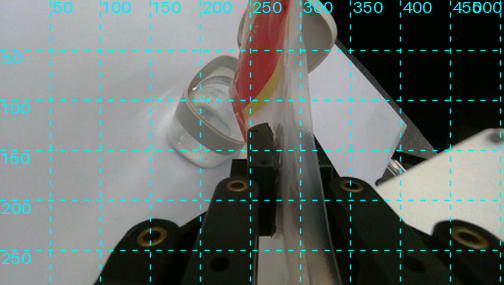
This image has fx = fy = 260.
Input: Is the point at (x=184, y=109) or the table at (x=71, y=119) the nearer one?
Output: the point at (x=184, y=109)
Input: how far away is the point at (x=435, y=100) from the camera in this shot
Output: 115.5 centimeters
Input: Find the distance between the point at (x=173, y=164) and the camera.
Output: 28.6 centimeters
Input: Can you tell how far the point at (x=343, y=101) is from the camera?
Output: 42.9 centimeters
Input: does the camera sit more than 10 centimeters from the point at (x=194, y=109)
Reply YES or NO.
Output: YES
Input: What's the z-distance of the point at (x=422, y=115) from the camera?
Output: 127.0 centimeters
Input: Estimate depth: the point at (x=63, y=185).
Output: 23.7 centimeters
